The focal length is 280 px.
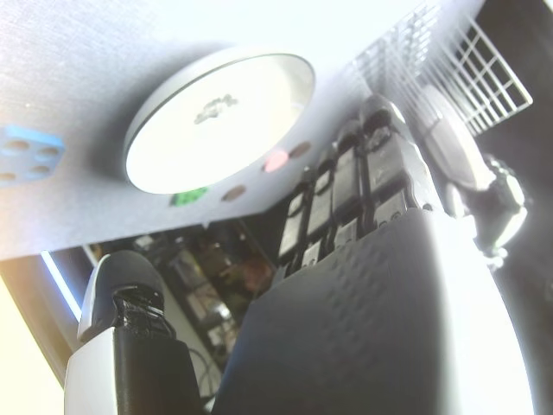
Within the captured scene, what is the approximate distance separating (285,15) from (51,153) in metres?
0.189

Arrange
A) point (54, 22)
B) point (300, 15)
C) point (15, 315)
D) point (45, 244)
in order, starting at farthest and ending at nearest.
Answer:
point (15, 315) → point (45, 244) → point (300, 15) → point (54, 22)

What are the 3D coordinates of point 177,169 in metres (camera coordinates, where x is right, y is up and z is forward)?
(-0.113, 0.048, 0.272)

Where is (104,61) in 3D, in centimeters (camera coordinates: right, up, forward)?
(-10.7, 8.8, 15.6)

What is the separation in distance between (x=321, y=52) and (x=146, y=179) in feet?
0.680

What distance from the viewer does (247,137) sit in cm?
30.5

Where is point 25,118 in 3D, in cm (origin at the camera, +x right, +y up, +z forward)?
(-15.3, 5.7, 15.6)

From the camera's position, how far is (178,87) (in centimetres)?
16.3

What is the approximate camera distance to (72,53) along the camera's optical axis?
0.460 feet

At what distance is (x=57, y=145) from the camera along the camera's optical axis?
18.3 centimetres

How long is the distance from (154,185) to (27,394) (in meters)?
0.427

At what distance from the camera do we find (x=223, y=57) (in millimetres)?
170

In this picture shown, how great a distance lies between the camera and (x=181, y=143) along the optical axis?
0.251m

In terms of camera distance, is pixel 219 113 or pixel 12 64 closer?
pixel 12 64

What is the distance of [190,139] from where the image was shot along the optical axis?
25.5 centimetres

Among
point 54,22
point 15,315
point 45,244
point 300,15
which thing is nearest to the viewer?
point 54,22

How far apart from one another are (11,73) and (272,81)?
16.9cm

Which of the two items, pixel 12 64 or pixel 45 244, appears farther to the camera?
pixel 45 244

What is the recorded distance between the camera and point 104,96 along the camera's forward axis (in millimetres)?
177

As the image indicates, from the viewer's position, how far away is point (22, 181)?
186 mm

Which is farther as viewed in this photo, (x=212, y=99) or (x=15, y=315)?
(x=15, y=315)

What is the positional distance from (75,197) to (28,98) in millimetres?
128

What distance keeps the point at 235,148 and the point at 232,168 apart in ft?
0.096
